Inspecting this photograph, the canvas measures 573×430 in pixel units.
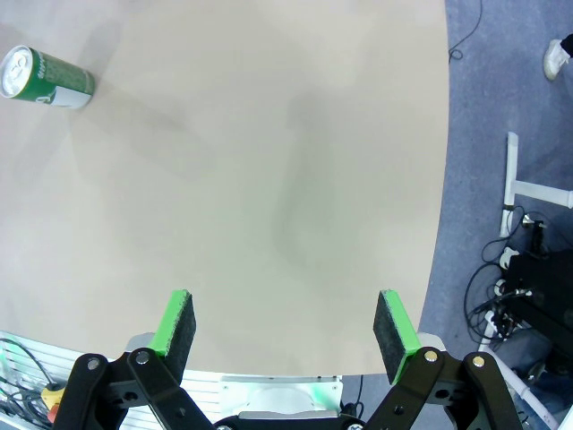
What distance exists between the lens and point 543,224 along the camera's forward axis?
1285 mm

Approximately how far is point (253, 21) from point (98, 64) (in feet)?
0.664

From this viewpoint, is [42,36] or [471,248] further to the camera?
[471,248]

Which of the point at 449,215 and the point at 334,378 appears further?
the point at 449,215

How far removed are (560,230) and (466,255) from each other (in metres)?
0.715

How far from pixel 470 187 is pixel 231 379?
1.298 m

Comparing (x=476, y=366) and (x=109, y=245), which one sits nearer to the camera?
(x=476, y=366)

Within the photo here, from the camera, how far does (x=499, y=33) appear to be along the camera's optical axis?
118.1 centimetres

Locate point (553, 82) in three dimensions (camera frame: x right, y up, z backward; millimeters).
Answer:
(1465, 765, -1232)

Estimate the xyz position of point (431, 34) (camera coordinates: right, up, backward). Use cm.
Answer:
(18.5, 24.1, -34.2)

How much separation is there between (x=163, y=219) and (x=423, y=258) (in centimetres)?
33.3

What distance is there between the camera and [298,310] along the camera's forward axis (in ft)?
1.339

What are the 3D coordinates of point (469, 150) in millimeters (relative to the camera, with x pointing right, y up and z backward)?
(827, 327, -1294)

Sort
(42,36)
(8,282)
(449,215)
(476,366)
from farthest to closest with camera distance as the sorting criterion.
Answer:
1. (449,215)
2. (8,282)
3. (42,36)
4. (476,366)

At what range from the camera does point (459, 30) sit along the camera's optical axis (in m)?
1.181

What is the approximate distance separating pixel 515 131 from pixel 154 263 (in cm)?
164.6

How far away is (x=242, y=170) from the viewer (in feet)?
1.207

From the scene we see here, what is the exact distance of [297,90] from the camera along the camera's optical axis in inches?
13.86

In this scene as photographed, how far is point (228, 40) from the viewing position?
0.336 meters

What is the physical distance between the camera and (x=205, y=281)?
1.290 feet

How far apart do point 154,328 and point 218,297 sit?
10.6 centimetres

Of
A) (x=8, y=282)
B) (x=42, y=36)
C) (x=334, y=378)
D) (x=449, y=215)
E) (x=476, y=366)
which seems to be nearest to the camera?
(x=476, y=366)

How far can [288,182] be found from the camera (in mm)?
374
